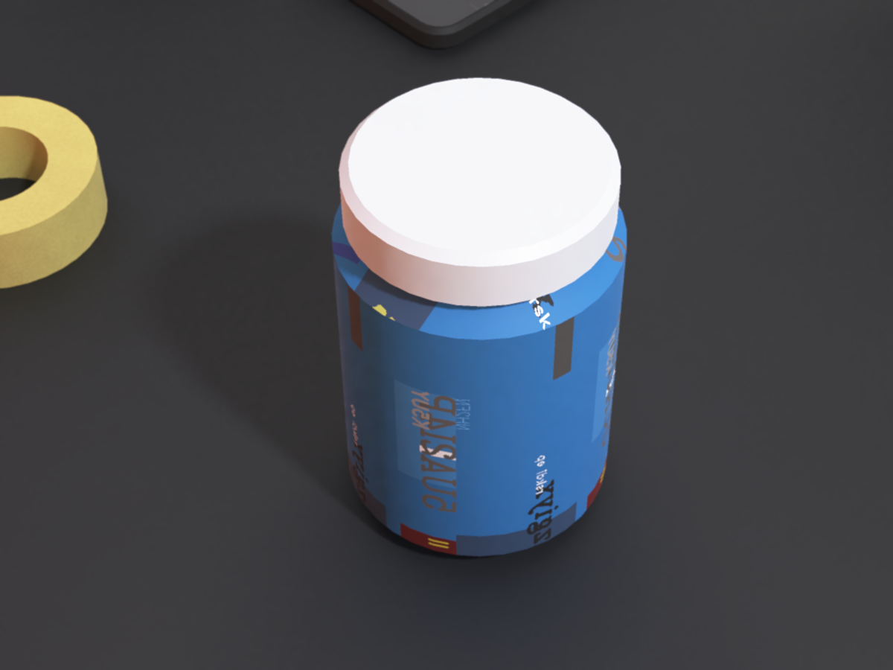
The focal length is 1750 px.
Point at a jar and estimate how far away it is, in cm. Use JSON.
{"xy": [478, 312], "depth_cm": 35.0}
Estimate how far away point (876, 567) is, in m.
0.408
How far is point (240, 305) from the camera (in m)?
0.468
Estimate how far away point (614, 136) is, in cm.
51.4
